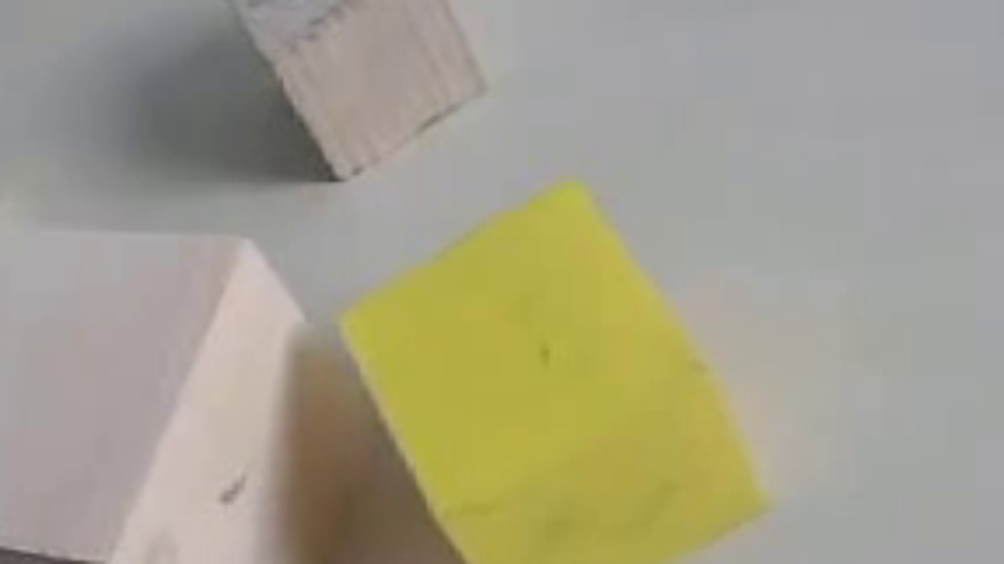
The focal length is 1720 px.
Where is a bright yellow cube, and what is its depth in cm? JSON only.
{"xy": [550, 397], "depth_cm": 34.2}
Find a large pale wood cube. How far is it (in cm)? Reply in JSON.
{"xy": [113, 453], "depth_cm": 35.4}
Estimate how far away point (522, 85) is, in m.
0.477
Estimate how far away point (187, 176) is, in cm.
51.3
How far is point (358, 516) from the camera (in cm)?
42.0
